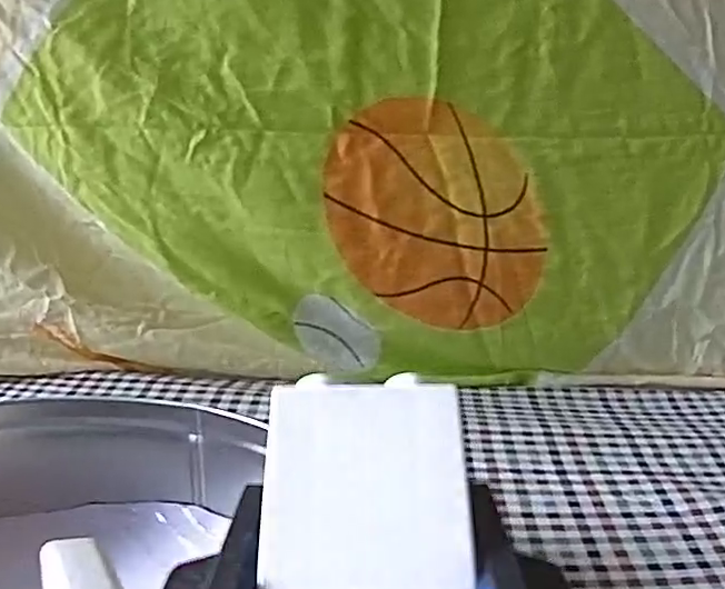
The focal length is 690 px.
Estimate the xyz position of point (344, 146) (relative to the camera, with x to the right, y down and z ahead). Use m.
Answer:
(-0.012, -0.097, 0.437)

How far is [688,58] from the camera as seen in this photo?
1.404 ft

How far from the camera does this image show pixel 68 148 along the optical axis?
0.44 meters

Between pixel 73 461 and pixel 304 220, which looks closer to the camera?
pixel 73 461

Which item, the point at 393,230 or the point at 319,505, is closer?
the point at 319,505

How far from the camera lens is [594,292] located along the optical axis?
1.546ft

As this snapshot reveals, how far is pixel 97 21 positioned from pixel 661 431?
1.552ft

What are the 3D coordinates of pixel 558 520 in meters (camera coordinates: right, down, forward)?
(0.102, 0.116, 0.328)

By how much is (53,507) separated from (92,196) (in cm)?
23.6

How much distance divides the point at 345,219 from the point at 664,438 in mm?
260

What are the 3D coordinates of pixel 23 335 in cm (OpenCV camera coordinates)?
(-26.0, 2.9, 47.7)

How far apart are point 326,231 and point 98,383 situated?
0.676ft

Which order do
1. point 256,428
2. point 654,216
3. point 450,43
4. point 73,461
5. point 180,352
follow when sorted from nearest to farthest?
point 256,428 → point 73,461 → point 450,43 → point 654,216 → point 180,352

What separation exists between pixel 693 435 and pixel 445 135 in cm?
26.5

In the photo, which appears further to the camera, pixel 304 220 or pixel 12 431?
pixel 304 220

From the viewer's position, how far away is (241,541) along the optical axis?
9.7 cm

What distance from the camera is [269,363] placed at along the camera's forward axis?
500 millimetres

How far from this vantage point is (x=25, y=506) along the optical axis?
287 mm

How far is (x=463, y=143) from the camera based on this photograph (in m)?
0.44

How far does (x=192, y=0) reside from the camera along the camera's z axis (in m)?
0.41

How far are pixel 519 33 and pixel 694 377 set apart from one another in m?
0.30

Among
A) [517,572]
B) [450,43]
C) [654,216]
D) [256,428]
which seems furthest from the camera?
[654,216]

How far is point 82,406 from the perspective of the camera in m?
0.29
